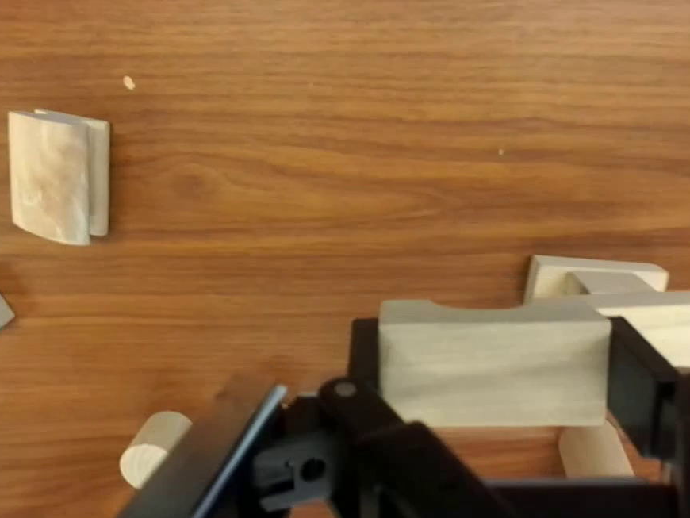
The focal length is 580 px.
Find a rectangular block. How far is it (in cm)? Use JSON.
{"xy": [485, 367], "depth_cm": 15.4}
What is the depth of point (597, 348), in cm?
15.4
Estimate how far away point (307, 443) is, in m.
0.113
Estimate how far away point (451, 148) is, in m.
0.264
